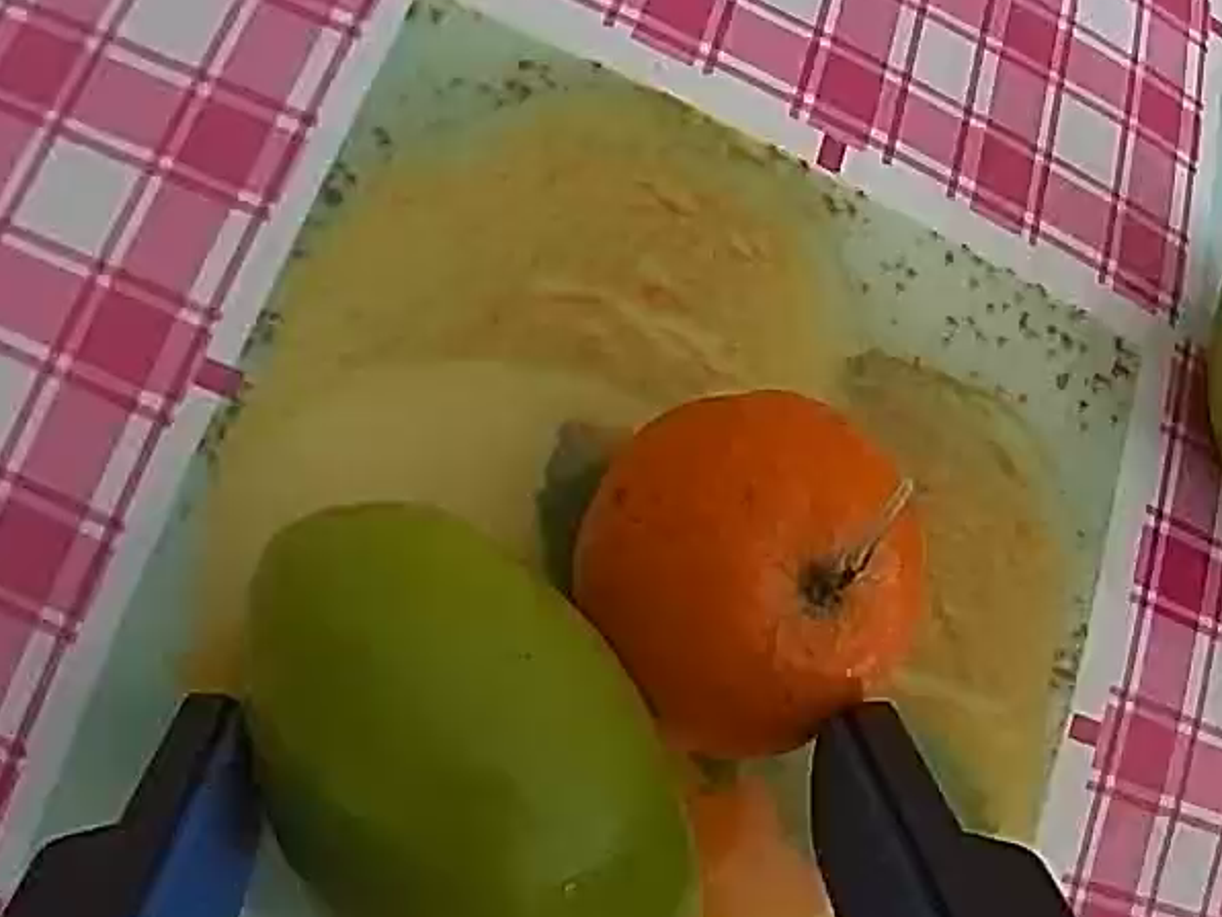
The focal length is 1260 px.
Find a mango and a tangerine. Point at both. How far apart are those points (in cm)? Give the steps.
Mango: pixel (464, 774), depth: about 10.0 cm
Tangerine: pixel (751, 569), depth: about 11.6 cm
Gap in the image plane: about 3.0 cm
Depth gap = 11.6 - 10.0 = 1.6 cm
Straight-line distance = sqrt(gap in the image plane^2 + depth gap^2) = sqrt(3.0^2 + 1.6^2) = 3.4 cm
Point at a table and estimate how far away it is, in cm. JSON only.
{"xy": [13, 97], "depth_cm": 14.0}
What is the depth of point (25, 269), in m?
0.14
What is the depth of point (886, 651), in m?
0.12
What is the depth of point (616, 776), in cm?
10.3
